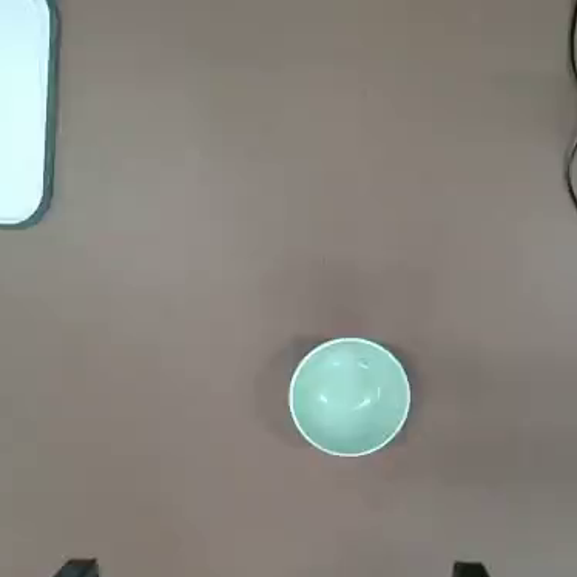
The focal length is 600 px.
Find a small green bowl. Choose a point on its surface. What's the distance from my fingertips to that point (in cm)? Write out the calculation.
Where the fingertips would meet: pixel (279, 571), depth: about 15.6 cm
Small green bowl: pixel (347, 392), depth: about 63.8 cm
Forward = object depth - fingertip depth = 63.8 - 15.6 = 48.2 cm
Right of the fingertips: about 4.7 cm
Down from the fingertips: about -3.4 cm
Distance = sqrt(forward^2 + right^2 + down^2) = sqrt(48.2^2 + 4.7^2 + (-3.4)^2) = 48.5 cm
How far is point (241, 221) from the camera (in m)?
0.623
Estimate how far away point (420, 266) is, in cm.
63.0
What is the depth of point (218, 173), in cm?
61.6
